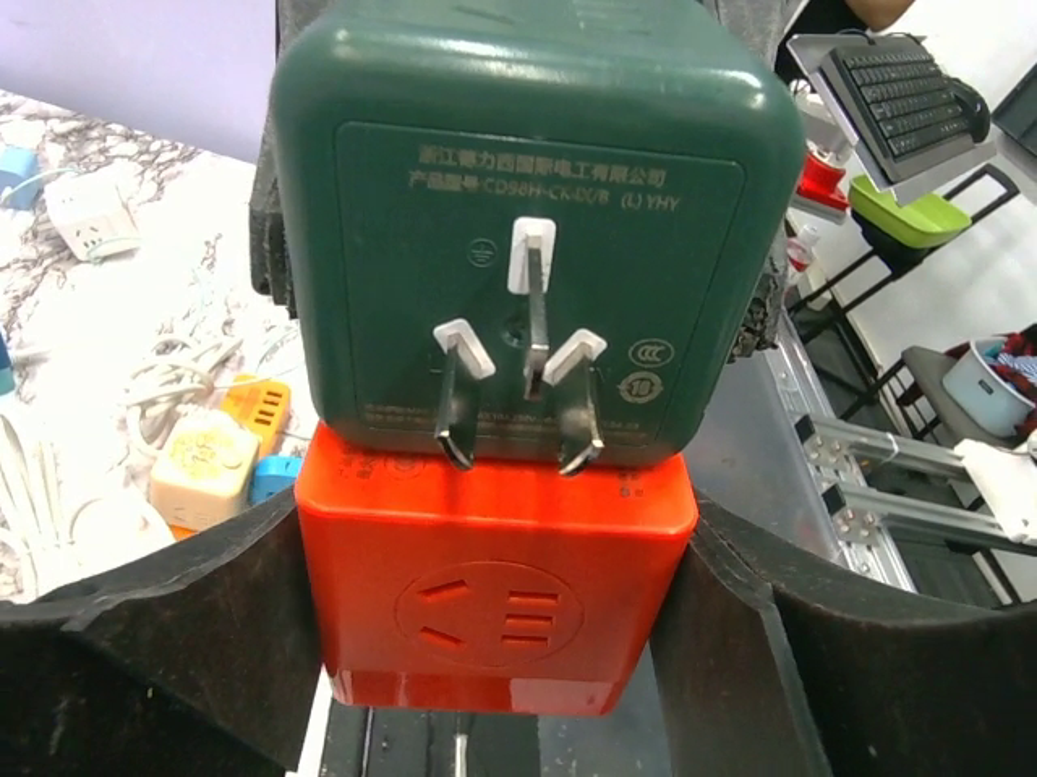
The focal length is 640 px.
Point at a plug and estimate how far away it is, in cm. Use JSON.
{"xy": [88, 211], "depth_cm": 57.3}
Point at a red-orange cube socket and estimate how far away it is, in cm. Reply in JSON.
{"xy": [498, 586], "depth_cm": 9.6}
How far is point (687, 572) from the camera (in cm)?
9.1
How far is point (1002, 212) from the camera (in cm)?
228.8
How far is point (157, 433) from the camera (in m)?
0.457
